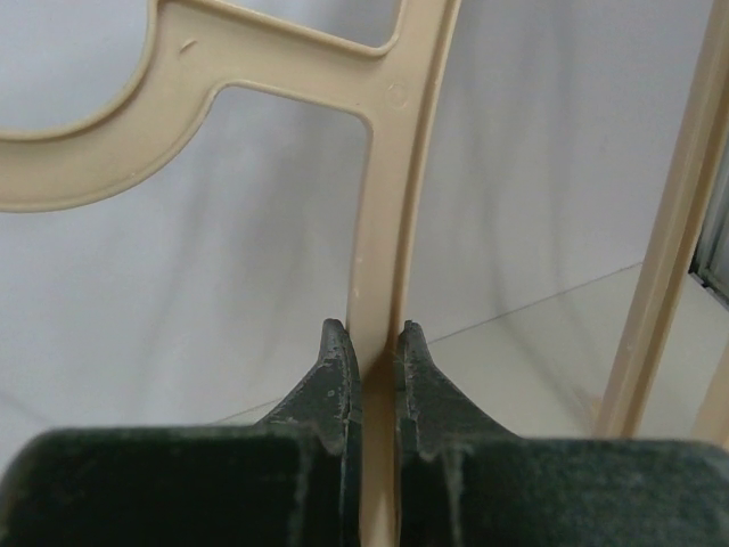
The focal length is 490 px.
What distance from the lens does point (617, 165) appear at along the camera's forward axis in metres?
0.540

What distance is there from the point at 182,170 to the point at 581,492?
17.68 inches

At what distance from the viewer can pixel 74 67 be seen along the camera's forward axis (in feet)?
1.203

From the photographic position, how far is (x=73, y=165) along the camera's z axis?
11.2 centimetres

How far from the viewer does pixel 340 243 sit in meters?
0.522

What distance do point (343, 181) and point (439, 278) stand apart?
0.608ft

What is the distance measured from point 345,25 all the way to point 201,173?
0.576 ft

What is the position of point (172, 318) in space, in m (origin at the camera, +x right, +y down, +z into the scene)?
(-0.206, 0.049, 0.538)

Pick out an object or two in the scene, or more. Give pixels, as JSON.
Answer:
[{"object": "wooden hanger", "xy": [392, 171]}]

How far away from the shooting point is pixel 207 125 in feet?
1.356

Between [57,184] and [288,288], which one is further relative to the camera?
[288,288]

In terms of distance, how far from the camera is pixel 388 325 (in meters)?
0.128

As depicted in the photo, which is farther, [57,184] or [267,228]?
[267,228]

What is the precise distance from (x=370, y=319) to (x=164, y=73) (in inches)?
2.95

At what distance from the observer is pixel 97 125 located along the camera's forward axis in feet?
0.367

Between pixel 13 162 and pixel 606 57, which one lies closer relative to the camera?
pixel 13 162

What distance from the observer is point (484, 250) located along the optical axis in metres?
0.577

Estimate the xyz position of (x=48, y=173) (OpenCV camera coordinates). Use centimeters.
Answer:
(-7.0, -2.2, 11.1)
